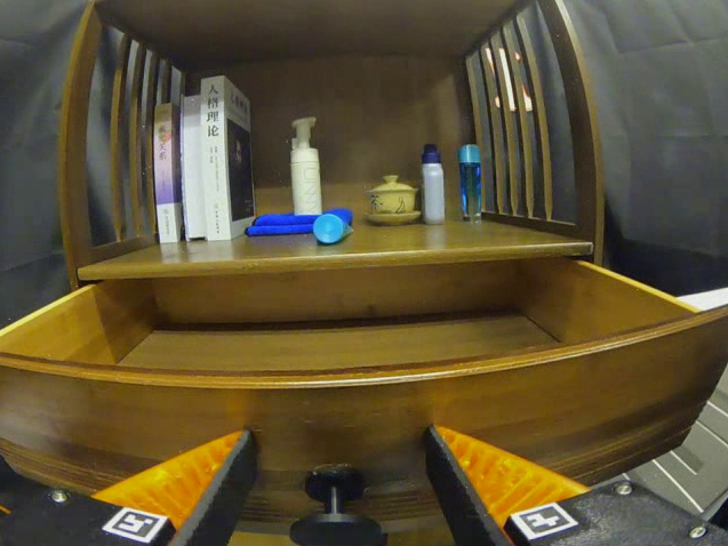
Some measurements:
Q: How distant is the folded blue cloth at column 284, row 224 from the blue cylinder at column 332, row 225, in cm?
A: 16.1
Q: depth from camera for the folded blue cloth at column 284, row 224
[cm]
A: 51.1
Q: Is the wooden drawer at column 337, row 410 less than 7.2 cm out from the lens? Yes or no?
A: no
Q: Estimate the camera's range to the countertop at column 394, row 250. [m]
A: 0.325
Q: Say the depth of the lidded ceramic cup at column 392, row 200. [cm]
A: 54.3
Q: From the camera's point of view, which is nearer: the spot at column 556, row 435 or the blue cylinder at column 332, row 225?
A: spot at column 556, row 435
